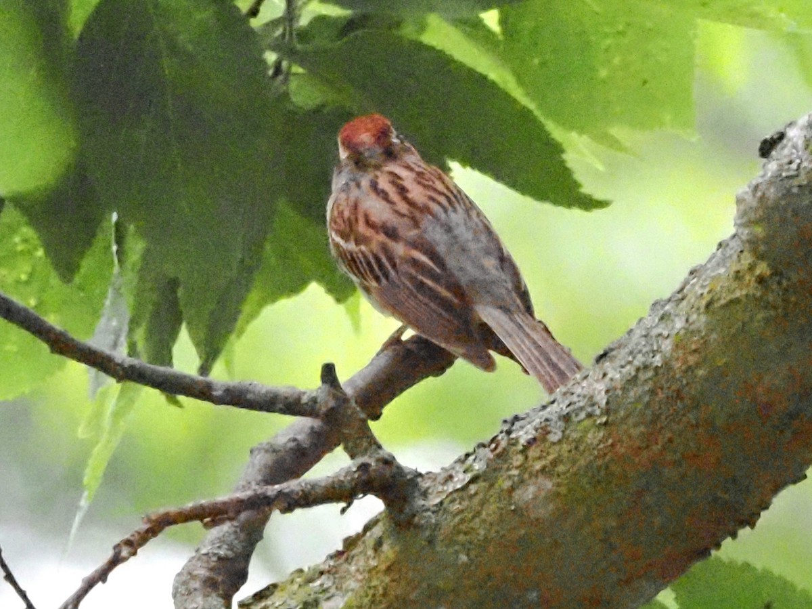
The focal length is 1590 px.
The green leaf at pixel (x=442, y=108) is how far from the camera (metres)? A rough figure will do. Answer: Depth: 0.46 metres.
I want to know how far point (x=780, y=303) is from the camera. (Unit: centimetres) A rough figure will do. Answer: It's 35 centimetres away.
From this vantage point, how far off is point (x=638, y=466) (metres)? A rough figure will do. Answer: Estimated at 0.36 metres.
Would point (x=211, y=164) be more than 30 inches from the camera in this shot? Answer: Nope.
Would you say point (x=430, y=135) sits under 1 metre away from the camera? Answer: Yep.
